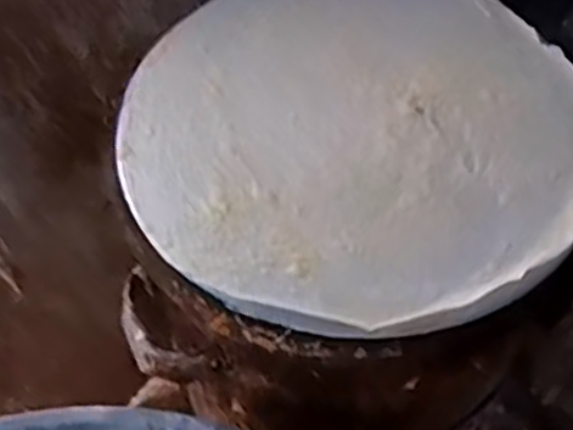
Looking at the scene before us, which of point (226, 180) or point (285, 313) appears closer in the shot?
point (285, 313)

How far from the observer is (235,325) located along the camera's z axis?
535 millimetres

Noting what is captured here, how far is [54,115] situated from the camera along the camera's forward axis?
3.092ft

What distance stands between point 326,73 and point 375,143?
9.0 cm

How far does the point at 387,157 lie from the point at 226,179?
122 millimetres

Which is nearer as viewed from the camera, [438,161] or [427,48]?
[438,161]

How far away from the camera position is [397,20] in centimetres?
70.6

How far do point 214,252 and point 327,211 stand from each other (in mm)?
86

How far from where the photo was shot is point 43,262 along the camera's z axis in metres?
1.06

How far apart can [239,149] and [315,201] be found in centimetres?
7.7

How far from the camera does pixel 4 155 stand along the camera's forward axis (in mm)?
927

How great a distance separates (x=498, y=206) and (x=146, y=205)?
258 mm

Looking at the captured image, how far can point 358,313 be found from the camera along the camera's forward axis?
515 mm

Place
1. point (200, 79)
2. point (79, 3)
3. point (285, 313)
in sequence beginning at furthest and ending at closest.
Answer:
point (79, 3) → point (200, 79) → point (285, 313)

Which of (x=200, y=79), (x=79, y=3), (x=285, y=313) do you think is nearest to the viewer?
(x=285, y=313)

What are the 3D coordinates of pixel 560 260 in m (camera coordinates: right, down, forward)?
(0.194, 0.032, 0.532)

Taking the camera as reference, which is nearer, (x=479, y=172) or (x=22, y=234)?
(x=479, y=172)

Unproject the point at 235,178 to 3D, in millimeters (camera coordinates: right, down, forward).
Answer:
(-36, -26, 582)

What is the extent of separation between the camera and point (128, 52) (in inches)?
36.28

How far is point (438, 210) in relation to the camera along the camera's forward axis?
566 millimetres

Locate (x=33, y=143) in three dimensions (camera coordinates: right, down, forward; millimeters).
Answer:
(-291, -82, 949)

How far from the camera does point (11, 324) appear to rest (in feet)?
3.54

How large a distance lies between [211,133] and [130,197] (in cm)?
7.9
